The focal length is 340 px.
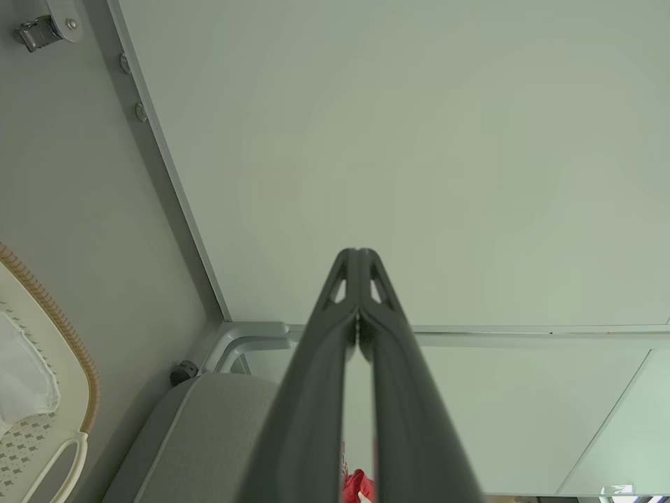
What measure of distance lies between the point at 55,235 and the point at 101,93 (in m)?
0.28

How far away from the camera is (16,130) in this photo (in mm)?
468

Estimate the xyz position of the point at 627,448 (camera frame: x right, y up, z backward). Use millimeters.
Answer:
(1043, -707, -1138)

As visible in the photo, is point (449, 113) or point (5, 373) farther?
point (449, 113)

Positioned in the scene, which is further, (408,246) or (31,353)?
(408,246)

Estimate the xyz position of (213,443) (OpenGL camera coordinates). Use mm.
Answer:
(-215, -343, -615)

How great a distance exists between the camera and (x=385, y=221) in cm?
72.9

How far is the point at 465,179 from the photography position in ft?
2.14

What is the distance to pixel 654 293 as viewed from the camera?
0.76 meters

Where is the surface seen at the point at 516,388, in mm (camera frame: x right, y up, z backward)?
(543, -408, -994)

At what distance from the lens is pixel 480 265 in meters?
0.77

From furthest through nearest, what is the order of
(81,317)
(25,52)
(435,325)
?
(435,325), (81,317), (25,52)

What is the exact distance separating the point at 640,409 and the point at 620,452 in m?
0.29

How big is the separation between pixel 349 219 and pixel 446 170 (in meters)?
0.22

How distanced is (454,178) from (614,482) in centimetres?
154.7

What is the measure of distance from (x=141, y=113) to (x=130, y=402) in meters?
0.59

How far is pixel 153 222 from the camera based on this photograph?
2.493ft

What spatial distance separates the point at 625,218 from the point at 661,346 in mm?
451

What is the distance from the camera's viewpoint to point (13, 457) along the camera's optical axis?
1.287 ft

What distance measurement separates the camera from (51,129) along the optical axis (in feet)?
1.71

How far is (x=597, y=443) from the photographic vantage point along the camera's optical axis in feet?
3.70

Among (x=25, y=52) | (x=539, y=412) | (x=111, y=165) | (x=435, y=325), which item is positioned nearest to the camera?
(x=25, y=52)

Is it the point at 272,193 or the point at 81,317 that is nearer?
the point at 81,317
